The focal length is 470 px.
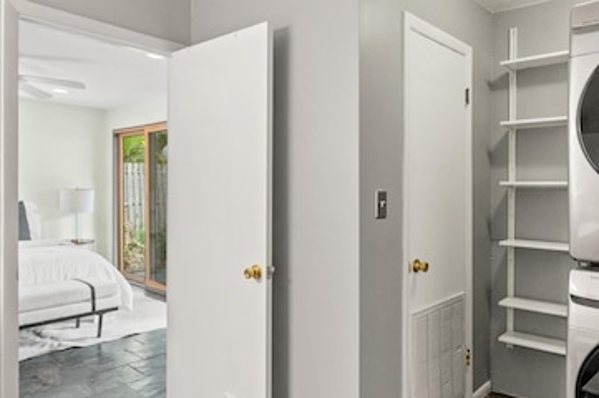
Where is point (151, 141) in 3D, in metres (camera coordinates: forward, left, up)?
(6.30, 1.91, 0.75)

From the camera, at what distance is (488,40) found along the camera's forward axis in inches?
113

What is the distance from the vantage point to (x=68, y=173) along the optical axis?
6.62m

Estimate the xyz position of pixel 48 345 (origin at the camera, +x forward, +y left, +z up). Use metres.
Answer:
(3.98, 2.04, -1.21)

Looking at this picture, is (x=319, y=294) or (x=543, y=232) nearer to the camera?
(x=319, y=294)

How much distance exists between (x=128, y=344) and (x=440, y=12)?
139 inches

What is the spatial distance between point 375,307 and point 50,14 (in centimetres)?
199

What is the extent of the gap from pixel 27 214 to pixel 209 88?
464 centimetres

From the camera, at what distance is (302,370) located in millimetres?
2187

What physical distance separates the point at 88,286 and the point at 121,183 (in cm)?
280

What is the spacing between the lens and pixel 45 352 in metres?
3.83

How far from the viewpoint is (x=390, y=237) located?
2.13 meters

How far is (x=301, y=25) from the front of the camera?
7.11 feet

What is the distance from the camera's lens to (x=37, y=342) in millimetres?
4074

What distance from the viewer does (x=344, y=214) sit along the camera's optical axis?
199 cm

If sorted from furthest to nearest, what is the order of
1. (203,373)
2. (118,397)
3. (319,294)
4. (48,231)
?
1. (48,231)
2. (118,397)
3. (203,373)
4. (319,294)

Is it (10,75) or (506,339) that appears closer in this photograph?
(10,75)

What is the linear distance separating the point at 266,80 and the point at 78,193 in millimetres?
5006

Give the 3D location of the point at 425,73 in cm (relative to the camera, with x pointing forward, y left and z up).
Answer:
(234, -65, 63)

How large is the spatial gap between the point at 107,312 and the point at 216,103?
315 cm

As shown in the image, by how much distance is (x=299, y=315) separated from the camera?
2.20 m

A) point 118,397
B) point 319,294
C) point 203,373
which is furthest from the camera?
point 118,397

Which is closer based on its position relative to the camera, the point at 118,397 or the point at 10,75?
the point at 10,75
